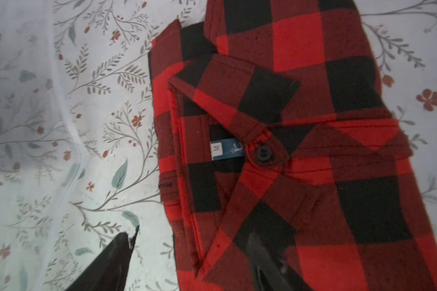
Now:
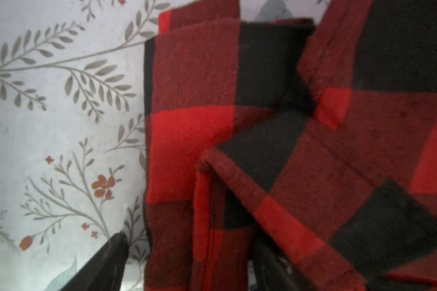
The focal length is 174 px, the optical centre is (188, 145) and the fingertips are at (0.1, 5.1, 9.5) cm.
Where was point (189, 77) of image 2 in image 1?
[163, 58]
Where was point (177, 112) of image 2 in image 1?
[162, 72]
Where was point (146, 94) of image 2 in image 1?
[150, 73]
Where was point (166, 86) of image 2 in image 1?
[156, 66]
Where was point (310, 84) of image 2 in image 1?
[210, 39]
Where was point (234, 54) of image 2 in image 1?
[178, 42]
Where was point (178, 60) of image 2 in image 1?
[159, 53]
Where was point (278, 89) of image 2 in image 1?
[202, 48]
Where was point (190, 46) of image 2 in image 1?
[162, 46]
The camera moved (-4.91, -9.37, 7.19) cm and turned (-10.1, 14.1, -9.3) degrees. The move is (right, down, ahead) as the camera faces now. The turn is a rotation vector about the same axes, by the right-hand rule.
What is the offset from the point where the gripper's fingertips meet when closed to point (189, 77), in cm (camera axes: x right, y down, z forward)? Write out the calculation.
Same point in image 1: (163, 58)
Lens distortion: small, but non-square pixels can throw off triangulation
Estimated depth ≈ 8.4 cm
Right of the camera ≈ 0.0 cm
Down from the camera ≈ -3.1 cm
Offset = (right, down, depth) - fingertips = (0.0, -3.1, 8.4) - (0.1, 5.1, 9.5) = (-0.1, -8.2, -1.1) cm
Between the fingers? no
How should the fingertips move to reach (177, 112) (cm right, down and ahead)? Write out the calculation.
Same point in image 1: (162, 72)
Lens distortion: small, but non-square pixels can throw off triangulation
Estimated depth ≈ 8.5 cm
Right of the camera = (x - centre x) * depth / focal length = (177 - 188) * 8.5 / 174 = -0.5 cm
Down from the camera = (y - centre y) * depth / focal length = (112 - 145) * 8.5 / 174 = -1.6 cm
Offset = (right, down, depth) - fingertips = (-0.5, -1.6, 8.5) - (0.1, 5.1, 9.5) = (-0.6, -6.7, -1.0) cm
Between the fingers? no
